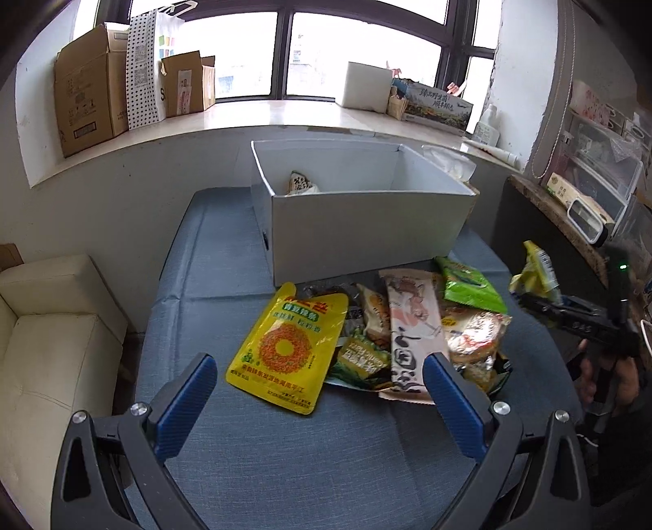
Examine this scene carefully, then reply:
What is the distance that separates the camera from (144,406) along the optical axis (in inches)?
2.46

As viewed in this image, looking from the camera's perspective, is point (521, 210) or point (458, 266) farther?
point (521, 210)

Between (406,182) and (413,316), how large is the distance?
312mm

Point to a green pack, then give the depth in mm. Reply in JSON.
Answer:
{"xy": [469, 285], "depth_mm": 254}

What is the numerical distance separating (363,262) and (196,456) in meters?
0.288

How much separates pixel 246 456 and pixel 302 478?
5.1 centimetres

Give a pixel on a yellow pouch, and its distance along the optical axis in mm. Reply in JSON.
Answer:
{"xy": [289, 347], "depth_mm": 228}

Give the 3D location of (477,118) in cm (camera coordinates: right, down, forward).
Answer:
(64.2, -67.7, 71.7)

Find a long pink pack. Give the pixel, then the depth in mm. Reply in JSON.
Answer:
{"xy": [412, 330], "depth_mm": 226}

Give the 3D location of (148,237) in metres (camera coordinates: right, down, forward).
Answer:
(-0.428, -0.112, 0.505)

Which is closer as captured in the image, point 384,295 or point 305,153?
point 384,295

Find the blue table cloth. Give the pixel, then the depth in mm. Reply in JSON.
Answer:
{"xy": [285, 456], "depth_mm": 173}

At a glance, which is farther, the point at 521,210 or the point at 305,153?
the point at 521,210

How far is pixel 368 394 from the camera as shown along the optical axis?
21.9cm

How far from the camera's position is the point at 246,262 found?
32.3cm

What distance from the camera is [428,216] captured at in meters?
0.295

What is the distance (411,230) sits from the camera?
305 millimetres

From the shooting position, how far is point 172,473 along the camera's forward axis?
13.9 centimetres

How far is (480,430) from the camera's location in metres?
0.058

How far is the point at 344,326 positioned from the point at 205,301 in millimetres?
161

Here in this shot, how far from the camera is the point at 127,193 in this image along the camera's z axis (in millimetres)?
411
